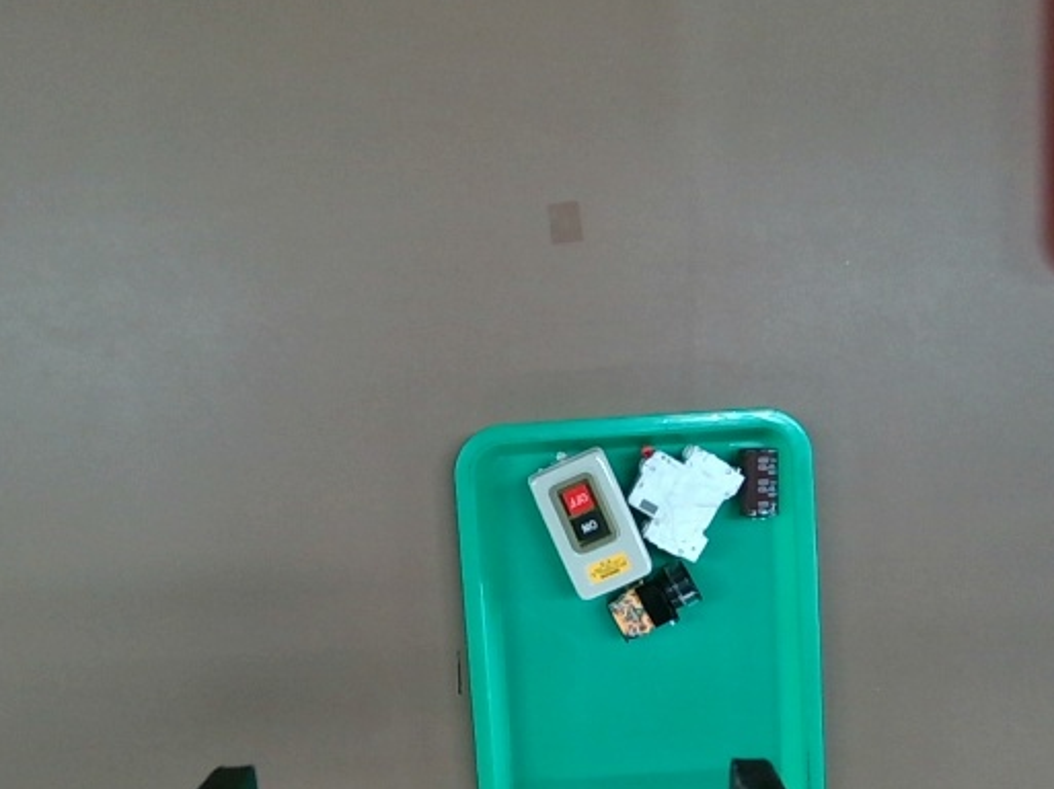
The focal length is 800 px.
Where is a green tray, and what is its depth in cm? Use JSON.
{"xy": [609, 736], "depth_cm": 62.9}
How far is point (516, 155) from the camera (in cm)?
59.1
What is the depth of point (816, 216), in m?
0.595
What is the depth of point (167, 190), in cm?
59.4
